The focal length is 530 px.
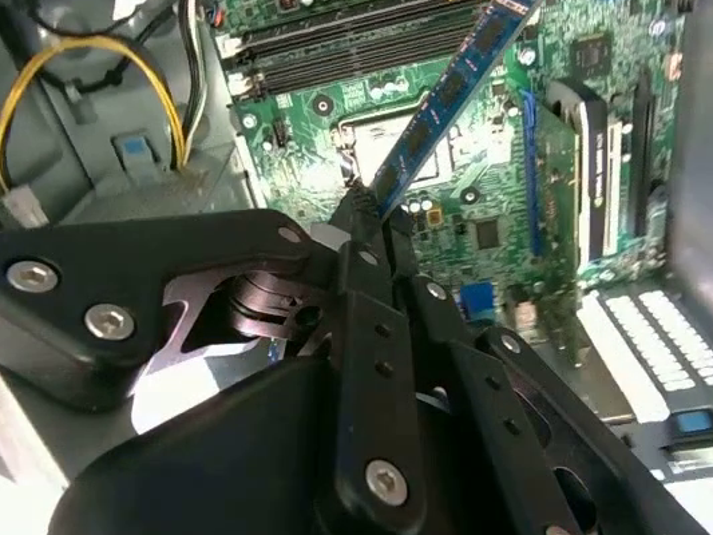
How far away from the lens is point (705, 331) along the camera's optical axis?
1.048 ft

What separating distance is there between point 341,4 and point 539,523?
0.261 metres

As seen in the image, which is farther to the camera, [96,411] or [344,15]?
[344,15]

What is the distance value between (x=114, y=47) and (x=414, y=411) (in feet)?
0.813

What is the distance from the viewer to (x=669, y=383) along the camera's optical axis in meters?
0.295

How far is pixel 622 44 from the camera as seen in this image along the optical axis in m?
0.283

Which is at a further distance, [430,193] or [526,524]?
[430,193]

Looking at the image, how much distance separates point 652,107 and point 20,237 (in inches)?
12.46

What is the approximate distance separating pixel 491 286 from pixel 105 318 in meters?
0.318

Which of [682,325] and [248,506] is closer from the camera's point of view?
[248,506]

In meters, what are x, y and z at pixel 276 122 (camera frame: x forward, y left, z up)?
(0.301, 0.046, 0.083)

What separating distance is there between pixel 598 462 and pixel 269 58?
25.2cm

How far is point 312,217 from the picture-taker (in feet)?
1.102

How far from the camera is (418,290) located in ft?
0.409

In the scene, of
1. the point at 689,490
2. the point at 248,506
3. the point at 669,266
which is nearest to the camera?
the point at 248,506

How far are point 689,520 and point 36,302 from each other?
0.105m

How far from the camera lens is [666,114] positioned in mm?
303

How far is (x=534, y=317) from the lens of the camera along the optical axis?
0.351m

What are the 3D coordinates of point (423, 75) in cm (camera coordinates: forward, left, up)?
(29.0, -3.6, 10.5)

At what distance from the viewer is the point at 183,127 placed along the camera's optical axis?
0.951ft

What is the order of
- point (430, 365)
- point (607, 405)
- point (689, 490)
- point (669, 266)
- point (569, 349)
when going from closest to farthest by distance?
point (430, 365) → point (689, 490) → point (607, 405) → point (569, 349) → point (669, 266)

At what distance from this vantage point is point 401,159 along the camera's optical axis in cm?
16.2

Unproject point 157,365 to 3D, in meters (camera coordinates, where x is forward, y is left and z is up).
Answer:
(0.091, 0.035, -0.017)
